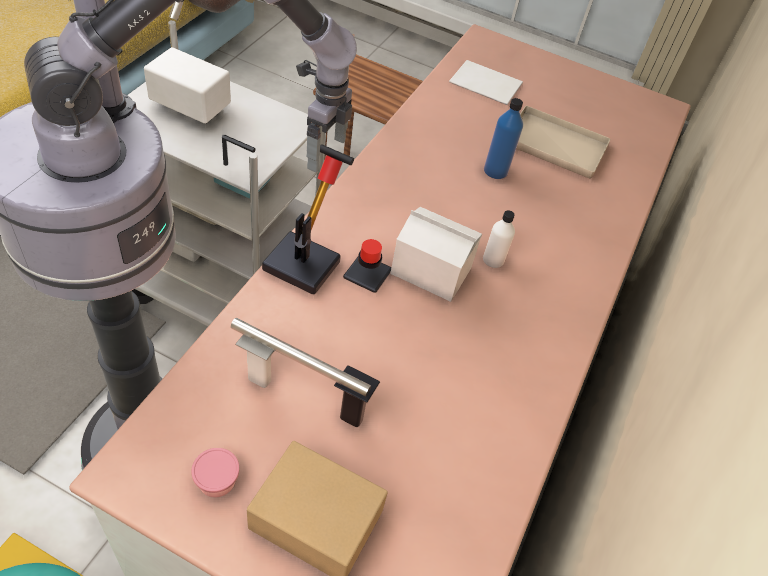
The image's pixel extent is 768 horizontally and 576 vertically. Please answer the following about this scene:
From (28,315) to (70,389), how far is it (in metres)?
0.398

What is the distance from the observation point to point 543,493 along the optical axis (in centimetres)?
259.8

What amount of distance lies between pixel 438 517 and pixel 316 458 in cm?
28.9

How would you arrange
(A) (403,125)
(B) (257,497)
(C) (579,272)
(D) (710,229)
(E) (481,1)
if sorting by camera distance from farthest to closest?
(E) (481,1) > (A) (403,125) > (C) (579,272) > (D) (710,229) > (B) (257,497)

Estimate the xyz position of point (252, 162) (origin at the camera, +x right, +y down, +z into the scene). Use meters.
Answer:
(-0.365, -0.348, 2.016)

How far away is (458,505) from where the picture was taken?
1.531 metres

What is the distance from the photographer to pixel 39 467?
2.456 meters

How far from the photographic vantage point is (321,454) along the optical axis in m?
1.569

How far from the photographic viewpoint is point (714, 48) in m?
3.740

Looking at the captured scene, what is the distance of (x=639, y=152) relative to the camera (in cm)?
238.2

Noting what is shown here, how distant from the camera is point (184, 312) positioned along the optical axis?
2.755 meters

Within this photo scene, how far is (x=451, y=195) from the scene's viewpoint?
214.3 centimetres

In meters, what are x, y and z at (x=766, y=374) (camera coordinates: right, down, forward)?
(0.456, 0.103, 0.866)

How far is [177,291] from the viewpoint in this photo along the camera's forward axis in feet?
9.167

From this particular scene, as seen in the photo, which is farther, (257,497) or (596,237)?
(596,237)

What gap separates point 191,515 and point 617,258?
4.339 ft

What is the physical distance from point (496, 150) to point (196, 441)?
3.895 feet

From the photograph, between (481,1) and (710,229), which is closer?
(710,229)

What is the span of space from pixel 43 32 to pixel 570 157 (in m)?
2.379

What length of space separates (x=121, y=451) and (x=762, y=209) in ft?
4.369

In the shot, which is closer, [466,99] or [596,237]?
[596,237]

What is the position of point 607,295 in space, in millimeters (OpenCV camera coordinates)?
(604, 20, 1962)

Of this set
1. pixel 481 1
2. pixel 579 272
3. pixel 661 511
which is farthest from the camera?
pixel 481 1
